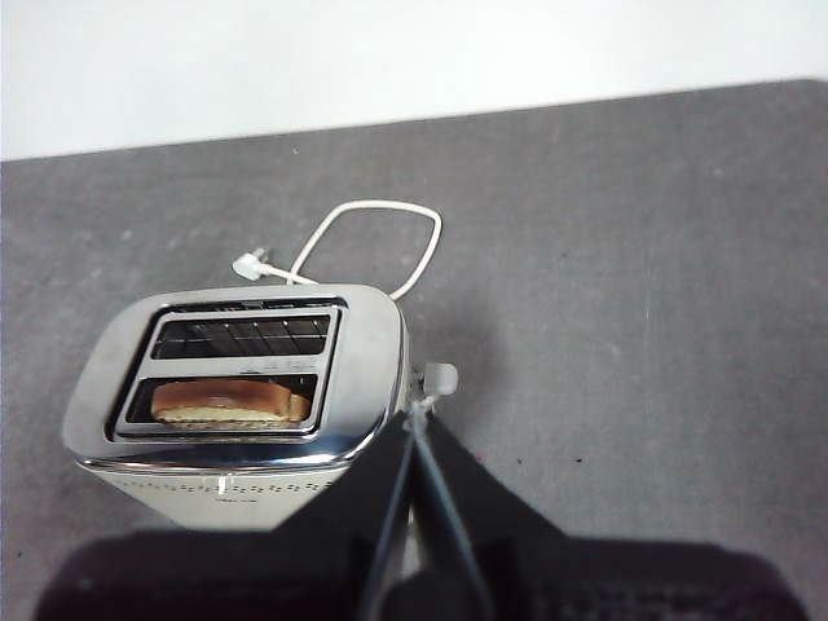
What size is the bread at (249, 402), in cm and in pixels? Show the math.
True size ≈ 9.9 cm
Edge pixels: (152, 402), (308, 402)
Apparent size = 308 - 152 = 156 px
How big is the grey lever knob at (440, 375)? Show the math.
True size ≈ 2.6 cm
Edge pixels: (440, 364), (440, 396)
Apparent size = 396 - 364 = 32 px
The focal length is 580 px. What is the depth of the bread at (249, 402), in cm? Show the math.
Depth = focal length * true size / apparent size = 580 * 9.9 / 156 = 36.8 cm
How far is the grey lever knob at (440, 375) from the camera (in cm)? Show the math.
Depth = focal length * true size / apparent size = 580 * 2.6 / 32 = 47.1 cm
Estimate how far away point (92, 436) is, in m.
0.41
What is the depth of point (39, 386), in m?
0.68
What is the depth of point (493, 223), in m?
0.71
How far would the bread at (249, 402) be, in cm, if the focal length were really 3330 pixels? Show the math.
Depth = focal length * true size / apparent size = 3330 * 9.9 / 156 = 211.3 cm
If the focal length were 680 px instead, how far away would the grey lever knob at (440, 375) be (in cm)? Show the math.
Depth = focal length * true size / apparent size = 680 * 2.6 / 32 = 55.2 cm
